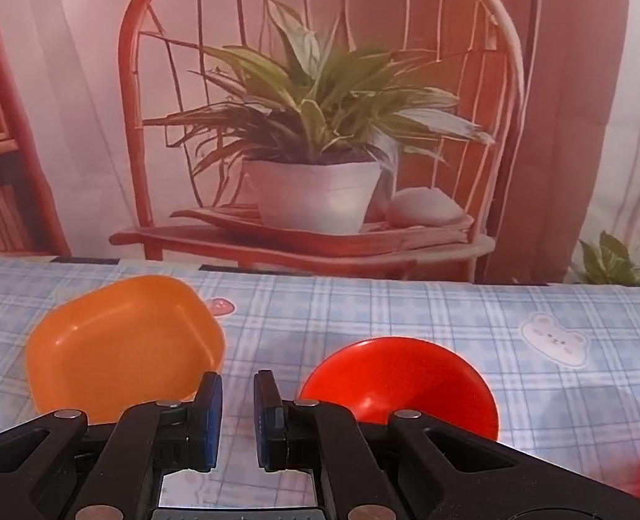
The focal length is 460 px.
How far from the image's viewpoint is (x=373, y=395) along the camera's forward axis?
0.974 feet

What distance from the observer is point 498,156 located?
18.07 inches

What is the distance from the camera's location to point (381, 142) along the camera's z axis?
0.450 m

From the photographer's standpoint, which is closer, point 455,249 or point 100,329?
point 100,329

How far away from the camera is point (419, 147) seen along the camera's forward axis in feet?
1.495

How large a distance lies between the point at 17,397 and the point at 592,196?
617mm

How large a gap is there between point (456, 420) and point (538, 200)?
32.3 cm

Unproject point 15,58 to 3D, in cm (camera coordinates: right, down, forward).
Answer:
(-31.9, -22.6, 38.9)

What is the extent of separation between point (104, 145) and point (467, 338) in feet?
1.362

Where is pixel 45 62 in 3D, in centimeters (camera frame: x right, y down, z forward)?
(-28.0, -21.5, 39.7)

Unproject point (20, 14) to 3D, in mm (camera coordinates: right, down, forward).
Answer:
(-297, -263, 358)

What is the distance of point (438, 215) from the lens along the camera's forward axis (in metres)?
0.507

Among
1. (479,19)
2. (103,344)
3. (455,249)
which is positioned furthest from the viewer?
(455,249)

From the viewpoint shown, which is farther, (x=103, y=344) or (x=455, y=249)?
(x=455, y=249)

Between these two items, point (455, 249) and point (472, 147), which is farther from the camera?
point (455, 249)

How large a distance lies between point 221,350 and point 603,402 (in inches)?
11.65

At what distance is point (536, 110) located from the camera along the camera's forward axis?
42.0 centimetres

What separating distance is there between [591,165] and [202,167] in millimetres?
435

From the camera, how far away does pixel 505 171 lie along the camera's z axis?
0.471 m

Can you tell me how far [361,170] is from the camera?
0.471 m

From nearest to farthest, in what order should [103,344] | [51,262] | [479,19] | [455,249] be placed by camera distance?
[103,344]
[479,19]
[51,262]
[455,249]

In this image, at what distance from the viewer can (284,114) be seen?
435 mm

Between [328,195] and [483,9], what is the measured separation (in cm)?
25.0
